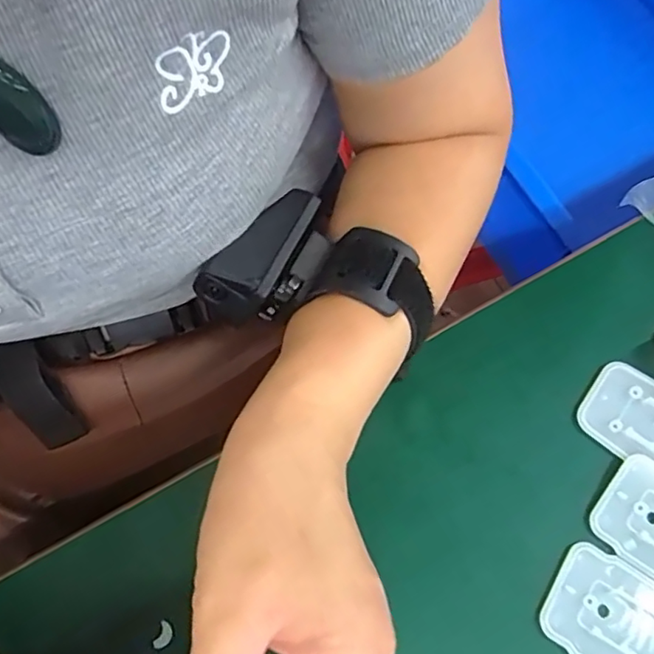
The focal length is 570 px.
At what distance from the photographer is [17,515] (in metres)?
0.370

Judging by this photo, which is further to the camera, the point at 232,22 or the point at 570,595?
the point at 570,595

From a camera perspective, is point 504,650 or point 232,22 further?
point 504,650

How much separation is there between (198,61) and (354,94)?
0.117m

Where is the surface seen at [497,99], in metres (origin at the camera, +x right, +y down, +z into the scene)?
(0.082, -0.108, 0.270)

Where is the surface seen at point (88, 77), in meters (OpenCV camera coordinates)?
(-0.067, -0.071, 0.168)

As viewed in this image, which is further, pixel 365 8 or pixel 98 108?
pixel 365 8

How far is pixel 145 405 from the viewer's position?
0.309m

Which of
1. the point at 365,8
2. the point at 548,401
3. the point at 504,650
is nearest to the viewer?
the point at 365,8

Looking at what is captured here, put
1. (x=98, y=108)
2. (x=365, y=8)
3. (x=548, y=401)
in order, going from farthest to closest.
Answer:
(x=548, y=401)
(x=365, y=8)
(x=98, y=108)

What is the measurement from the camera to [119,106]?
0.584 feet

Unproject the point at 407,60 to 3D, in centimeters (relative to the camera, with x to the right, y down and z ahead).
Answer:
(3.2, -10.2, 22.0)

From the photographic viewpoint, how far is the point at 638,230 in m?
0.313

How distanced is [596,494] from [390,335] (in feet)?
0.416

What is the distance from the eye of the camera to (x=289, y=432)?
0.187 m

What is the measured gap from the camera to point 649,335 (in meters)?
0.282

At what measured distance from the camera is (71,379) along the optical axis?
11.74 inches

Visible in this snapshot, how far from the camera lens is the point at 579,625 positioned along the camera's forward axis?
236 millimetres

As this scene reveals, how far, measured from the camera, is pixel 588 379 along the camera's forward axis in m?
0.279

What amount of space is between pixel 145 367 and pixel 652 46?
685 millimetres

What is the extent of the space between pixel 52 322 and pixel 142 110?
0.312ft

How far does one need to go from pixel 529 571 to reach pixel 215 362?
0.599 ft

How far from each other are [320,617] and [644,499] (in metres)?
0.169
